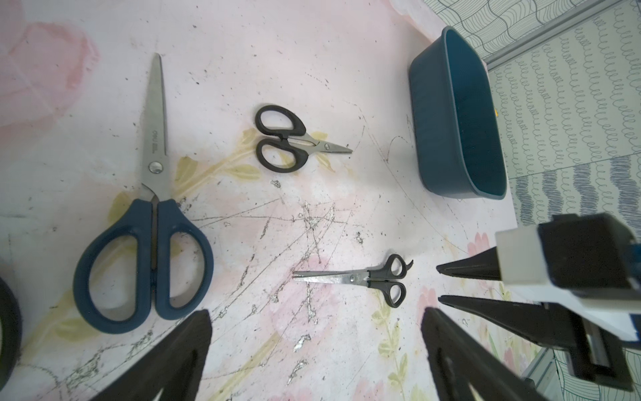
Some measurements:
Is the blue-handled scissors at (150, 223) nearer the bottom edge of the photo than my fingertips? No.
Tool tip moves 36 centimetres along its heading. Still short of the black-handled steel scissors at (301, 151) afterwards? No.
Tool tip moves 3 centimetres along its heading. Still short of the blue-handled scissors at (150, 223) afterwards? Yes.
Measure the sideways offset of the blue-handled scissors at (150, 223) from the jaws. Left by 4.0 inches.
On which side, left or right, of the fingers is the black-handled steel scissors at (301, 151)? Left.
